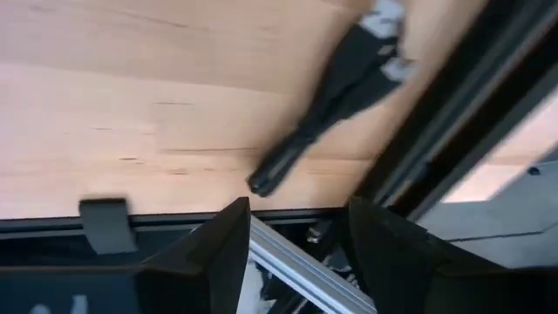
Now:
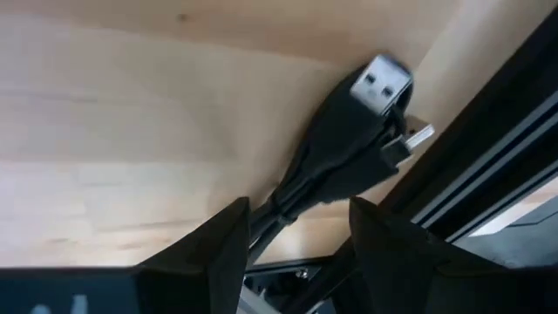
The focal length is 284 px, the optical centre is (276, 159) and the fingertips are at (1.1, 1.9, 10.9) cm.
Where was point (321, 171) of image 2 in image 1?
[340, 90]
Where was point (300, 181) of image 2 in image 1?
[323, 102]
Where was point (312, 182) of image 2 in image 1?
[332, 102]
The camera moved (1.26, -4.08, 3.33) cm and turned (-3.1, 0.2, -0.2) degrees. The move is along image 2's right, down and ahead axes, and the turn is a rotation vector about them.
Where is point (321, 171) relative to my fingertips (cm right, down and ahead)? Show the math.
In image 1: (340, 90)
Lens distortion: small
Corrected for the turn = (340, 90) rotated by (3.1, -0.2, 0.2) degrees = (340, 74)
Disparity in y = 74 - 171 = -97 px
Pixels from centre = 74 - 159 = -85 px
Depth = (focal length · move down - pixels from centre · move ahead) / disparity = (284 · (-4.08) - (-85) · 3.33) / (-97) = (-1158.72 - (-283.05)) / (-97) = -875.67 / (-97) = 9.0 cm
Right of the camera = (x - centre x) · depth / focal length = (321 - 276) · 9.0 / 284 = 1.4 cm
Down from the camera = (y - centre y) · depth / focal length = (171 - 159) · 9.0 / 284 = 0.4 cm
Offset = (right, down, depth) - fingertips = (1.4, 0.4, 9.0) - (1.1, 1.9, 10.9) = (0.3, -1.5, -1.9) cm
Between the fingers? no
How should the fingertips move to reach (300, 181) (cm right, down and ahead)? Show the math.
In image 1: (323, 102)
Lens distortion: small
Corrected for the turn = (323, 102) rotated by (3.1, -0.2, 0.2) degrees = (323, 86)
Disparity in y = 86 - 181 = -95 px
Pixels from centre = 86 - 159 = -73 px
Depth = (focal length · move down - pixels from centre · move ahead) / disparity = (284 · (-4.08) - (-73) · 3.33) / (-95) = (-1158.72 - (-243.09)) / (-95) = -915.63 / (-95) = 9.6 cm
Right of the camera = (x - centre x) · depth / focal length = (300 - 276) · 9.6 / 284 = 0.8 cm
Down from the camera = (y - centre y) · depth / focal length = (181 - 159) · 9.6 / 284 = 0.7 cm
Offset = (right, down, depth) - fingertips = (0.8, 0.7, 9.6) - (1.1, 1.9, 10.9) = (-0.3, -1.2, -1.3) cm
Between the fingers? maybe
